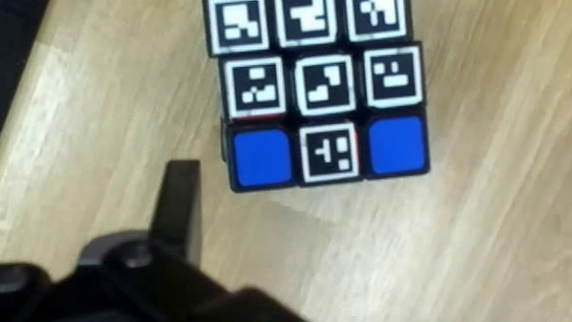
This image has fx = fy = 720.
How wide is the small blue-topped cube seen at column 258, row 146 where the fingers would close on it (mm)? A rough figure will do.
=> 18 mm
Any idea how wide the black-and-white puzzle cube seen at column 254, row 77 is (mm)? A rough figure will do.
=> 17 mm
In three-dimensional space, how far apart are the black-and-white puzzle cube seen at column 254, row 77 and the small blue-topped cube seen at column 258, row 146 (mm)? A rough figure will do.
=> 19 mm
